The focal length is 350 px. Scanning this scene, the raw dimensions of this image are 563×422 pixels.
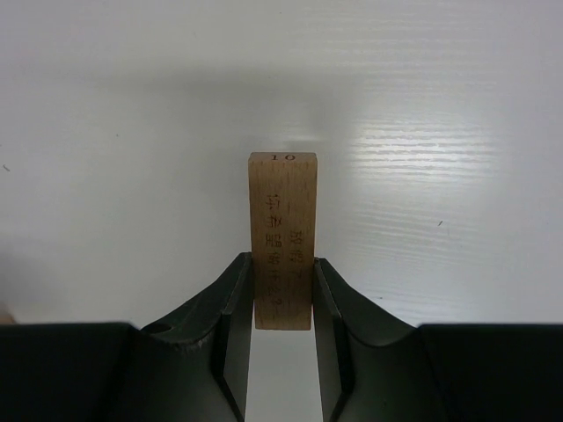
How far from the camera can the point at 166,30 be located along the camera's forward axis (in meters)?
0.208

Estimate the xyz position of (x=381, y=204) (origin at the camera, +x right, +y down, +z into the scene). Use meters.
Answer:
(0.059, -0.007, 0.217)

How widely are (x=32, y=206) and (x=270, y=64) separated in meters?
0.195

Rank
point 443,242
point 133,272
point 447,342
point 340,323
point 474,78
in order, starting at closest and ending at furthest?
point 447,342 < point 340,323 < point 474,78 < point 443,242 < point 133,272

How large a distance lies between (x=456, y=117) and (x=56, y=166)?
26.0 centimetres

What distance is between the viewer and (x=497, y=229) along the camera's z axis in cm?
21.3

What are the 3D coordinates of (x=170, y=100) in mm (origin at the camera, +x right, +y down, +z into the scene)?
(-74, -72, 217)

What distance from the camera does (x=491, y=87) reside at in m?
0.196

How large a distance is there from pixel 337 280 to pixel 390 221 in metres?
0.121

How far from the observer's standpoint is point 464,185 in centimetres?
20.9

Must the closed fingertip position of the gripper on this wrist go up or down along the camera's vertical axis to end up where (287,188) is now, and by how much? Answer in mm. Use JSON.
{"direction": "up", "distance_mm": 31}

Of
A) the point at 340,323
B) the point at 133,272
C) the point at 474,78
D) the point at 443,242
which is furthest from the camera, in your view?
the point at 133,272

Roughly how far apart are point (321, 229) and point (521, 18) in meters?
0.161

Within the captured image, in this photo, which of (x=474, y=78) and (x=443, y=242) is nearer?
(x=474, y=78)

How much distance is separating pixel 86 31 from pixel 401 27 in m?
0.191

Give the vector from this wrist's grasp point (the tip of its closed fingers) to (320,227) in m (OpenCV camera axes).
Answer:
(0.024, -0.014, 0.076)

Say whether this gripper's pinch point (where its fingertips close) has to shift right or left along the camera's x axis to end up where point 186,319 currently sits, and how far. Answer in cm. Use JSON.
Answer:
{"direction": "left", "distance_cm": 2.1}

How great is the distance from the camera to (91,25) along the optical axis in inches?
8.35

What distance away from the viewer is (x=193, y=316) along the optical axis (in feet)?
0.266

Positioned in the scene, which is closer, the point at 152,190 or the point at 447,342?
the point at 447,342

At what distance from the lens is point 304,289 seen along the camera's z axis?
0.139 m

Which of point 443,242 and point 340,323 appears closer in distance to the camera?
point 340,323

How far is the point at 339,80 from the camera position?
0.668 feet

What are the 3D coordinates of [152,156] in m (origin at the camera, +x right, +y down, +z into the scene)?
(-0.089, -0.039, 0.226)

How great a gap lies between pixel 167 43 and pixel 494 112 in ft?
0.652

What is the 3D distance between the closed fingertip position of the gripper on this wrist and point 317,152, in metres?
0.092

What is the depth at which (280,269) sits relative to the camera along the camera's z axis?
0.137 meters
